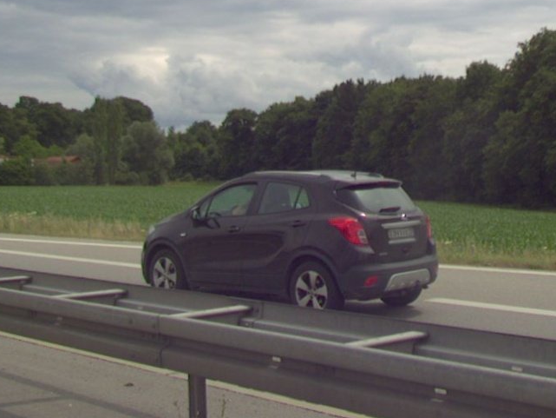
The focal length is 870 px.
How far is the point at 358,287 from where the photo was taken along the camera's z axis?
30.0 ft

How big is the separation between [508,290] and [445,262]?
0.64m

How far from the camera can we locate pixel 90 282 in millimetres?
13667

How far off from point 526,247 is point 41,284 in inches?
318

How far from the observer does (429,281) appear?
28.1ft

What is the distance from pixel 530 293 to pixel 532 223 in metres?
0.70

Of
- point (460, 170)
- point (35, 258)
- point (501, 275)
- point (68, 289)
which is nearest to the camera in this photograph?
point (501, 275)

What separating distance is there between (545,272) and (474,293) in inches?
37.2

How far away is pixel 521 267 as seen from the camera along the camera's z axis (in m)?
8.38

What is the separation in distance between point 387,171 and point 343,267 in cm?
110

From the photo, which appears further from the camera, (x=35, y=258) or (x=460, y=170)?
(x=35, y=258)

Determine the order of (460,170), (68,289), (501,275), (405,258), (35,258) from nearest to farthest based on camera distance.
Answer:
1. (501,275)
2. (405,258)
3. (460,170)
4. (68,289)
5. (35,258)

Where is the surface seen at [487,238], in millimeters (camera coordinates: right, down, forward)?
(2011, 270, 8207)

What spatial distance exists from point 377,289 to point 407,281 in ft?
1.41

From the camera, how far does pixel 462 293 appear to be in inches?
329

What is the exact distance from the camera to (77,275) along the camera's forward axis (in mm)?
14713

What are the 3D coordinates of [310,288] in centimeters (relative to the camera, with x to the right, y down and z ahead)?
(38, 84, 953)

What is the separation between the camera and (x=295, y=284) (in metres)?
9.76

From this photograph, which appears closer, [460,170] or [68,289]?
[460,170]

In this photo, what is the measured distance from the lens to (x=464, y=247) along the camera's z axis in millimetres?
8226

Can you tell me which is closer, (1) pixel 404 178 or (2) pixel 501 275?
(2) pixel 501 275

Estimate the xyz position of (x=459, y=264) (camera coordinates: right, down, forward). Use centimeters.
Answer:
(176, 52, 826)

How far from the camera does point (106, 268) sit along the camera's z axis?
1547 centimetres
